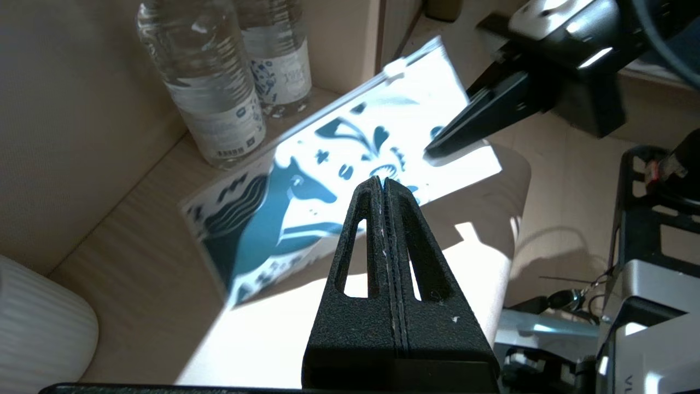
(1) Say the depth of the spot at pixel (631, 198).
Solution: Approximately 50.2 cm
(2) Compute the depth of the spot at pixel (611, 290) in camera coordinates.
Solution: Approximately 45.6 cm
(3) what is distance between the spot at pixel (631, 198) and the spot at pixel (303, 108)
Solution: Approximately 47.3 cm
(4) Which of the spot at pixel (519, 169) and the spot at pixel (278, 286) is at the greater distance from the camera?
Solution: The spot at pixel (519, 169)
(5) depth of the spot at pixel (264, 73)
Solution: Approximately 34.5 cm
(6) depth from camera for the spot at pixel (303, 108)
Solution: Approximately 39.3 cm
(7) I'd like the distance from the camera to the spot at pixel (188, 146).
Solution: Approximately 36.8 cm
(8) how far the spot at pixel (188, 146) from the spot at pixel (278, 286)
Solution: Approximately 18.5 cm
